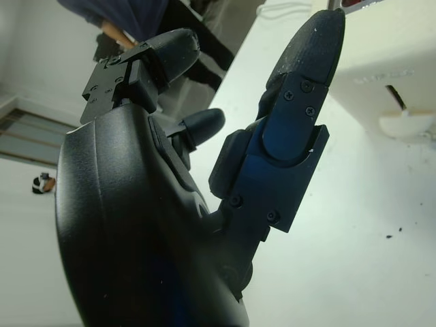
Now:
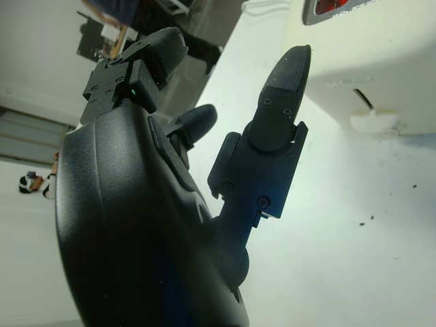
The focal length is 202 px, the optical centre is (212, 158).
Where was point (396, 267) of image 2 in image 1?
[427, 285]
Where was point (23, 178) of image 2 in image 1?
[36, 179]
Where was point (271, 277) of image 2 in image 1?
[285, 292]
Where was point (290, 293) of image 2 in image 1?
[306, 311]
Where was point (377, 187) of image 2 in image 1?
[406, 197]
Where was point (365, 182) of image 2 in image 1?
[392, 191]
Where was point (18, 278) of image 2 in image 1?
[25, 278]
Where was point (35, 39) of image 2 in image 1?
[54, 45]
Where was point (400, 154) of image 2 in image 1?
[432, 161]
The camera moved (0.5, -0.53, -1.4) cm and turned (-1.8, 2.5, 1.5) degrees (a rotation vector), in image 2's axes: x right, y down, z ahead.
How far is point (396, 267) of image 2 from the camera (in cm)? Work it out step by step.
Same point in image 1: (427, 285)
Lens distortion: too large to triangulate
Depth ≈ 21.2 cm
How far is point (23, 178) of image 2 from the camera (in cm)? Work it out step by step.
Same point in image 1: (36, 179)
Lens distortion: small
With the camera's turn undone = (36, 179) rotated by (1.8, -2.5, -1.5) degrees = (21, 178)
Parallax in x = 21 − 23 = -2 px, too small to triangulate
Depth ≈ 220.1 cm
